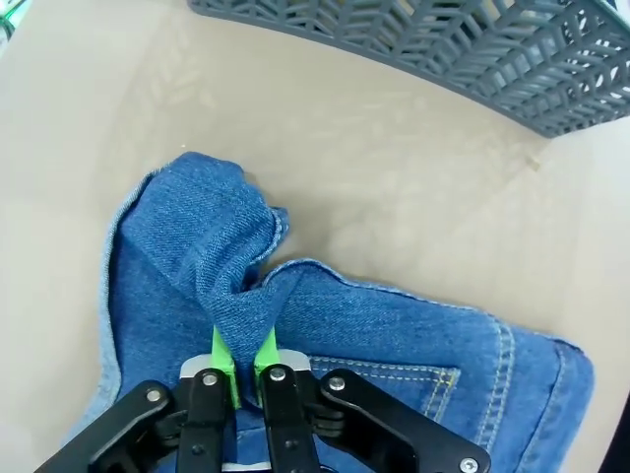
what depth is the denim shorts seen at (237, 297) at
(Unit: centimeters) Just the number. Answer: 11.9
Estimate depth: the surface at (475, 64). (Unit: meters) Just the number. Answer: 0.167
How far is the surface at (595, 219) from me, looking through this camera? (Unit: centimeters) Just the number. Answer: 21.2
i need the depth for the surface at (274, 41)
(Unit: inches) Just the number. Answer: 7.8
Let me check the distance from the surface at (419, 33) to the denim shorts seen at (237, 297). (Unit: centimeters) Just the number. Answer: 15.8
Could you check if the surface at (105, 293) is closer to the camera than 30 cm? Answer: yes
